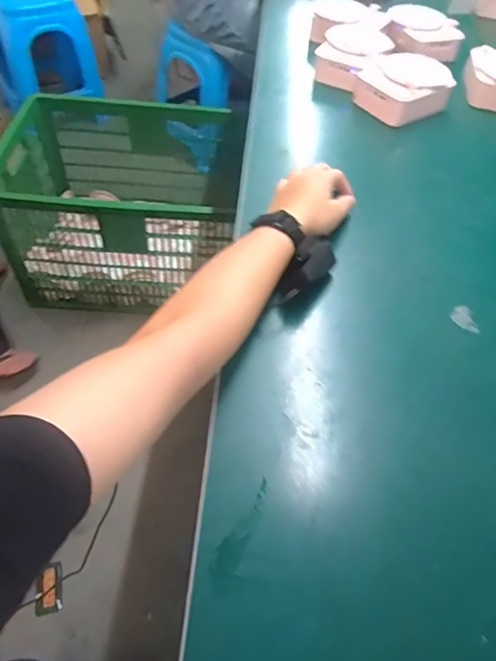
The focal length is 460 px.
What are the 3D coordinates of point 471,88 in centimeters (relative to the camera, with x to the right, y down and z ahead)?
(35.9, -38.9, 72.9)

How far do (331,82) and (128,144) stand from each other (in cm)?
86.0

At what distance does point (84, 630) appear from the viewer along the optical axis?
91.1 cm

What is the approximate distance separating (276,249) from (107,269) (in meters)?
0.909

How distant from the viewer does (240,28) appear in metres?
1.420

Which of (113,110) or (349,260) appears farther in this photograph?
(113,110)

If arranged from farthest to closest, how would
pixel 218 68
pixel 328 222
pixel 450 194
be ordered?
pixel 218 68
pixel 450 194
pixel 328 222

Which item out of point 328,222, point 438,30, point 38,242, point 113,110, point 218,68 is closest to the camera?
point 328,222

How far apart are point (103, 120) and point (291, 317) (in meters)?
1.180

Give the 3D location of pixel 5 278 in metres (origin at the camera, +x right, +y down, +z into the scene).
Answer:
(-0.740, -0.160, 1.388)

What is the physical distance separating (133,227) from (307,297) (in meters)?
0.767

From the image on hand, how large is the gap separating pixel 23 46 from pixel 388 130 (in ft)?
5.532

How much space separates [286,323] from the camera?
457 mm

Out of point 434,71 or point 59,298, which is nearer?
point 434,71

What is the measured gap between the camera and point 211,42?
4.730 ft

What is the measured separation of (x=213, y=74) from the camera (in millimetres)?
1525

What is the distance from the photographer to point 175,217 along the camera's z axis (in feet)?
3.554

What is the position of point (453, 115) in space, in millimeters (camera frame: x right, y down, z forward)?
(322, -337, 713)

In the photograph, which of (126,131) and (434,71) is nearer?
(434,71)

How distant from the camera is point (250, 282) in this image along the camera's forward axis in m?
0.401

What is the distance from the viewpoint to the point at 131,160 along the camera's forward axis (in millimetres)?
1448

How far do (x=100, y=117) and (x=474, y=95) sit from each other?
1038 mm

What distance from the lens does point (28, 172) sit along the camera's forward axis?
1.415 m
